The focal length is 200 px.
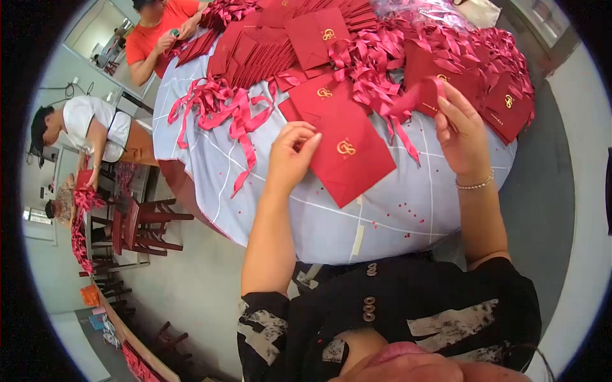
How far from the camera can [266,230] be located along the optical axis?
311 mm

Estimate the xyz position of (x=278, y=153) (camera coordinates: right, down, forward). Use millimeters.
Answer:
(-71, -61, 309)

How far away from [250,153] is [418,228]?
15.06 inches

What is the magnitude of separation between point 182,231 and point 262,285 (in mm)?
1455

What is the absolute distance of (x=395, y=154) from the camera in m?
0.372

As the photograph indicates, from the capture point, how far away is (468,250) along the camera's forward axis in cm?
28.0

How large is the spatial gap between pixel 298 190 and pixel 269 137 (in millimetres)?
137

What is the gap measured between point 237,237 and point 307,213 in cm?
16.4

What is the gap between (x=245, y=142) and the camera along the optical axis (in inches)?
15.60

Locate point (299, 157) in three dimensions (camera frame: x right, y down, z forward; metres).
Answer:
(-0.037, -0.054, 0.308)

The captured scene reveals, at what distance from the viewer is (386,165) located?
36.4cm

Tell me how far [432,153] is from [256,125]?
1.287ft

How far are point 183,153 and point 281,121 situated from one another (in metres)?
0.284

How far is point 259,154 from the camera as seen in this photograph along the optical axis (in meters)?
0.400

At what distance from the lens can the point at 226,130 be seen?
41.5cm

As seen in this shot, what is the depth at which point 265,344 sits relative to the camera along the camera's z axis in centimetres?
19.7

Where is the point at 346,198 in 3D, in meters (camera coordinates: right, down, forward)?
(0.044, 0.014, 0.368)

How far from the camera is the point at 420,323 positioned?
16.2 cm
